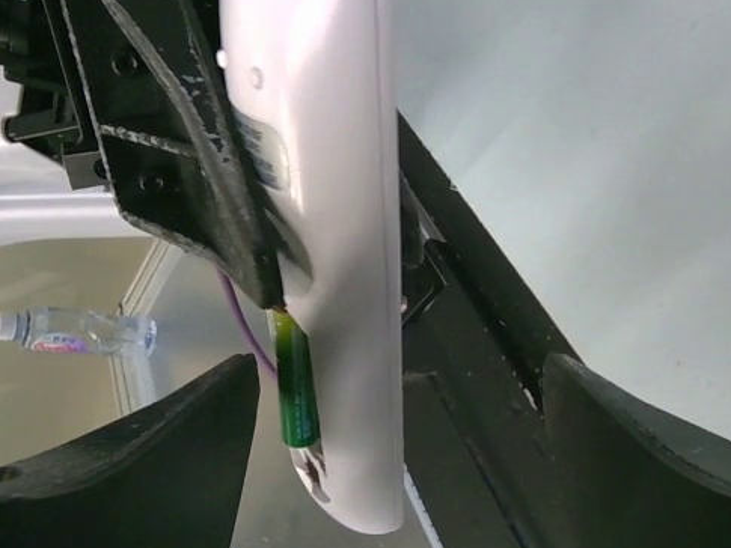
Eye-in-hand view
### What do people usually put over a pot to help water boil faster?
A lid

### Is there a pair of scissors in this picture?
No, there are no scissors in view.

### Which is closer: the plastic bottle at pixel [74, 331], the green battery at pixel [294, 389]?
The green battery.

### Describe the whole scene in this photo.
A long white device with rounded ends fills the middle of the view, with a green cylinder set into its open side and black mechanical parts beside it. Two dark gripper fingers reach in from the lower corners. A clear plastic bottle lies sideways in the frame in the background, and a pale surface fills the right side.

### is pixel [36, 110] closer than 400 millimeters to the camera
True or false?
True.

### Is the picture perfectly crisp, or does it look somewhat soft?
The picture looks somewhat soft, with little fine detail.

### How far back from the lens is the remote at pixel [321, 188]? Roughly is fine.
108 millimeters.

